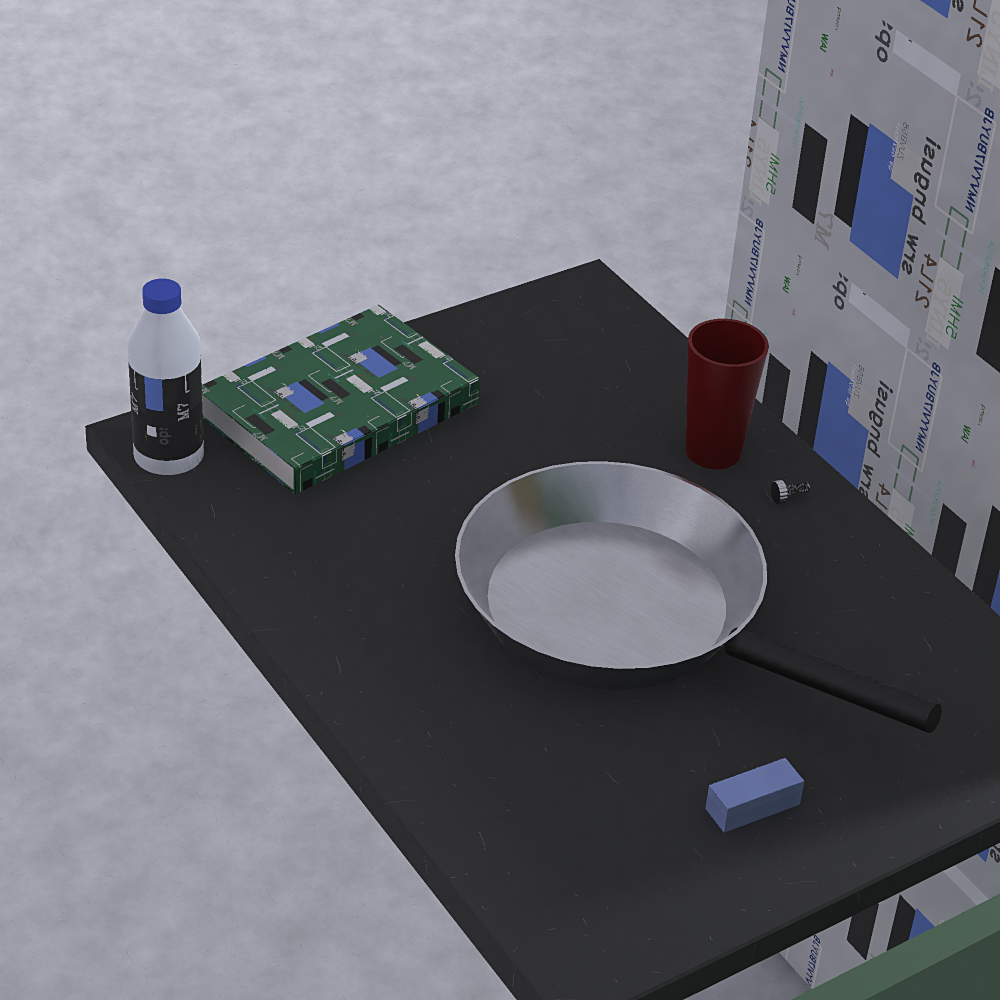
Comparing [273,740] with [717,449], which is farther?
[273,740]

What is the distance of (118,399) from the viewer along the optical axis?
3.460 metres

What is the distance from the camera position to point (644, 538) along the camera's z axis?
6.424ft

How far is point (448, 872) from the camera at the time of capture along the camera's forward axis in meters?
1.682

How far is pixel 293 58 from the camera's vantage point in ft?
13.827

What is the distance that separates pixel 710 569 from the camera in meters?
1.933

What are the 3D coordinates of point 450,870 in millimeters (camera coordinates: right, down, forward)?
(-34, 256, 1684)

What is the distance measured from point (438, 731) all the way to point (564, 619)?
0.154 metres

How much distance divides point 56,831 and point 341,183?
1.430 m

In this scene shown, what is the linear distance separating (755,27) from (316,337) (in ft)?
8.092

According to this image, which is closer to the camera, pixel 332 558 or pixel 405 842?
pixel 405 842

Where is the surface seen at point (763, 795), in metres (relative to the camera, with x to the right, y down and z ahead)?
(0.186, 0.208, 1.720)

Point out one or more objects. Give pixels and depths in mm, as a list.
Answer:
- book (337,397): 2041 mm
- cup (721,389): 1974 mm

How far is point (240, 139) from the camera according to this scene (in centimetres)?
400.5

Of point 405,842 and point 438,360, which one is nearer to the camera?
point 405,842

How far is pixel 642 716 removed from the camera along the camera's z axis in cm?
180.9

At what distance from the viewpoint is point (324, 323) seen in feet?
11.895

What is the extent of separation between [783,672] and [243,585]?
42.5 cm
